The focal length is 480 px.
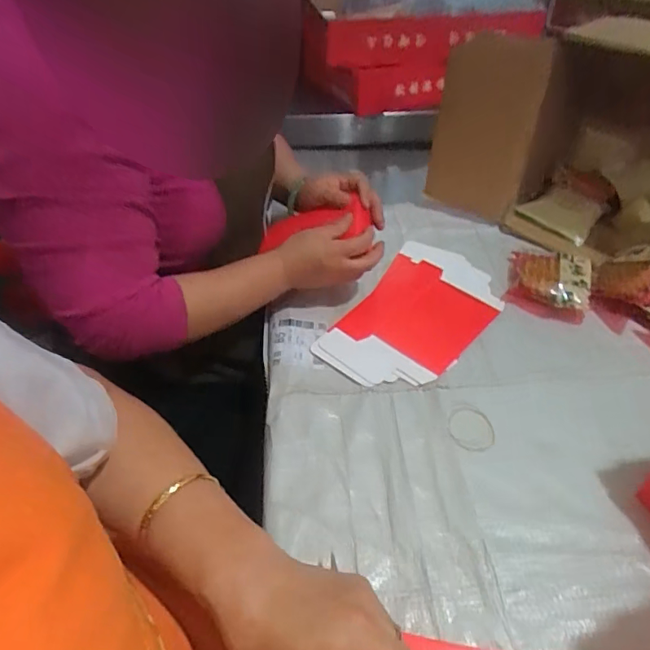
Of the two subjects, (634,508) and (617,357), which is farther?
(617,357)

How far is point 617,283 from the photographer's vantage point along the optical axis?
2.068 feet

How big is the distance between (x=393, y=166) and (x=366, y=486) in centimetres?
96.2

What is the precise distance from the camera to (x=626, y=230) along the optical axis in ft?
2.41

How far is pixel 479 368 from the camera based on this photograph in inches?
22.48

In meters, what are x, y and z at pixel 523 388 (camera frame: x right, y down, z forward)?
(0.227, 0.073, 0.554)

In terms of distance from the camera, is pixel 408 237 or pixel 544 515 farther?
pixel 408 237

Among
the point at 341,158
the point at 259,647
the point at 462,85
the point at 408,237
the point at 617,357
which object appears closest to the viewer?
the point at 259,647

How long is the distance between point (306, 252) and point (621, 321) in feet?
1.36

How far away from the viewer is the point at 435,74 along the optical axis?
105.9cm

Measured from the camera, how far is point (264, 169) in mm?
585

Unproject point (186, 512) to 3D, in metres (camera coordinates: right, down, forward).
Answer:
(-0.091, 0.124, 0.319)

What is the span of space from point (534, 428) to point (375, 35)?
0.77 meters

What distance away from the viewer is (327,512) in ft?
1.49

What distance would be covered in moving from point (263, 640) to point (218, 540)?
66mm

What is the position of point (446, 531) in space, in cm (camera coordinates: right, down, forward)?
(11.1, 18.9, 44.1)

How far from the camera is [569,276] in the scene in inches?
25.59

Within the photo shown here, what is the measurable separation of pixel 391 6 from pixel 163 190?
0.71 meters

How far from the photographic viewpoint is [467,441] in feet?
1.66

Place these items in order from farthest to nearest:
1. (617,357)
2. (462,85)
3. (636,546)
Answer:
(462,85), (617,357), (636,546)

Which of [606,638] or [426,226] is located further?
[426,226]

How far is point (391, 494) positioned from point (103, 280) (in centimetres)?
34.1

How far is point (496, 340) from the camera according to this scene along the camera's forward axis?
605mm
